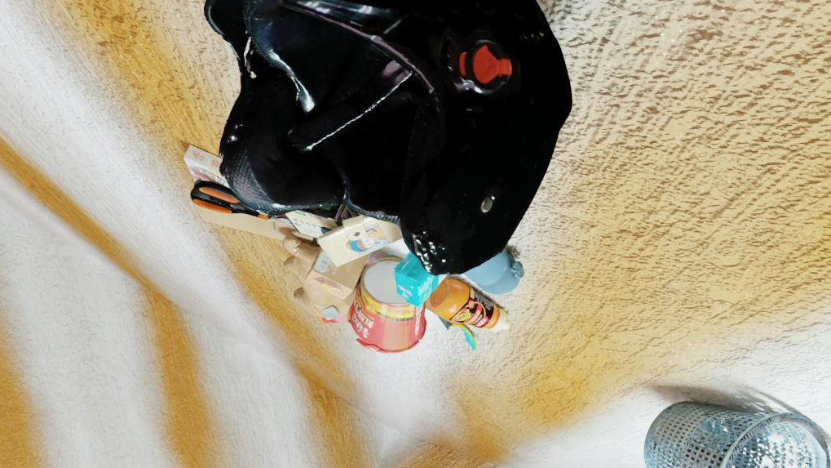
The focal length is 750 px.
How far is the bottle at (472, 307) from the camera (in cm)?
123.9
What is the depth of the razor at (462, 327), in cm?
145.9
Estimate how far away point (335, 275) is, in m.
1.220
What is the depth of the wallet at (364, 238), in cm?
109.6
